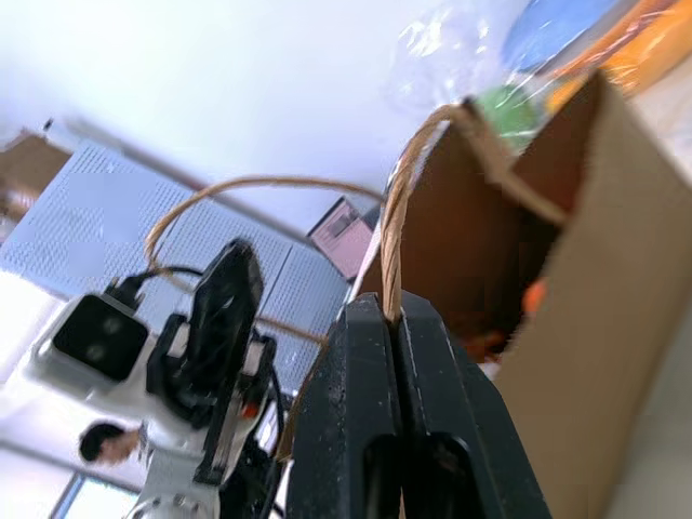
Question: Estimate how far from the lens the spot at pixel (252, 256) is. Report lengths in metres. Round it.
Answer: 0.19 m

Question: Which is the far one, the spot at pixel (399, 343) or the spot at pixel (218, 409)?
Answer: the spot at pixel (218, 409)

Question: What's the depth of the spot at pixel (110, 53) in this frame? Report lengths in metres. Round it.
Answer: 0.89 m

Question: I'm trying to figure out if the spot at pixel (421, 360) or the spot at pixel (144, 61) is closer to the camera. Which?
Answer: the spot at pixel (421, 360)

Question: Compute the depth of the spot at pixel (418, 356) in camera coordinates. Report lengths in metres. Round it.
Answer: 0.07 m

Question: Can you estimate how far the spot at pixel (421, 360) is from the spot at pixel (252, 256)? Report lengths in metres. Round it.
Answer: 0.14 m

